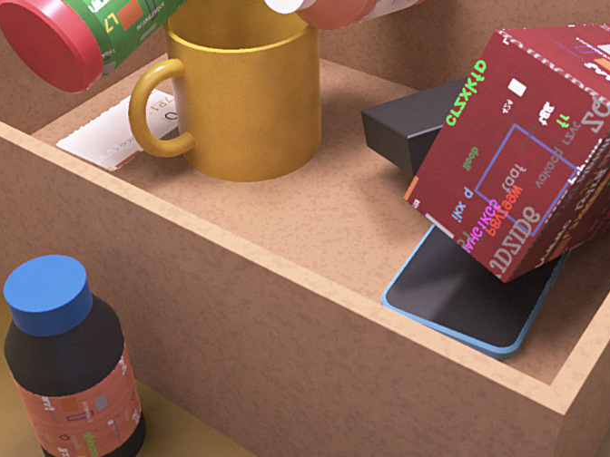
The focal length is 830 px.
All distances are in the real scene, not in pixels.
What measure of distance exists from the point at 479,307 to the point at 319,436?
0.418 feet

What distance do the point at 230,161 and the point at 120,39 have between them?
103 mm

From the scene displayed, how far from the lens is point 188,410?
37.7 centimetres

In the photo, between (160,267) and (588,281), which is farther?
(588,281)

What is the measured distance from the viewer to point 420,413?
26.8 cm

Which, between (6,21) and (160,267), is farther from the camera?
(6,21)

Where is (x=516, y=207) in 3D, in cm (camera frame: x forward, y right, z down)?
(34.3, 8.7, -0.9)

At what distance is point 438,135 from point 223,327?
12.6 centimetres

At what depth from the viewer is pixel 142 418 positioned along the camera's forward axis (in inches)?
14.29

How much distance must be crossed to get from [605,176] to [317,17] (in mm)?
174

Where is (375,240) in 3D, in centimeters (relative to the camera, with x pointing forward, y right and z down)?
(45.9, 3.9, 0.7)

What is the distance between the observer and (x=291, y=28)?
1.704 ft

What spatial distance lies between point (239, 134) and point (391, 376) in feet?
0.806

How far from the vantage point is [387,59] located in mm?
577

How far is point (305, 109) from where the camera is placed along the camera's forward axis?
49.0 cm

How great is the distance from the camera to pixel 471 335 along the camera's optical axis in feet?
1.293

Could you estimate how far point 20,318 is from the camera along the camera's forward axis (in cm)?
30.1

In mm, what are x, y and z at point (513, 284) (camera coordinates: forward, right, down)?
(419, 104, 28)

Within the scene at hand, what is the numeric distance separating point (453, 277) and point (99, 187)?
7.61 inches

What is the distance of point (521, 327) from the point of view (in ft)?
1.302
